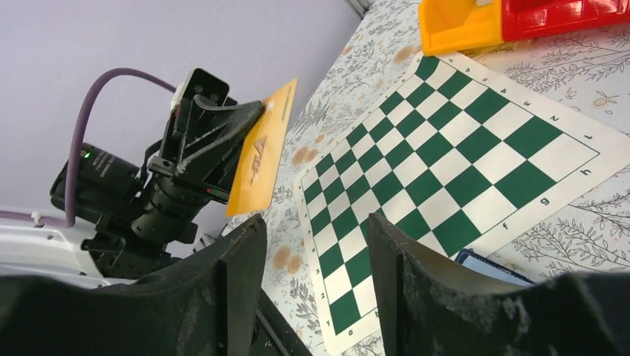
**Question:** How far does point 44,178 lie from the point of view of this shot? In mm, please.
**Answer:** about 611mm

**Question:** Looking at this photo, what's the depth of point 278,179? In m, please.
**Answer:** about 0.648m

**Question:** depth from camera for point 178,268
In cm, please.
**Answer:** about 8.6cm

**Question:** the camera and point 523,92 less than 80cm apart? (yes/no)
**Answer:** yes

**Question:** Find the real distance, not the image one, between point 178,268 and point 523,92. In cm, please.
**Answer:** about 37.9cm

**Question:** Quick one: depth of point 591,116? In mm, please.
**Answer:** about 278mm

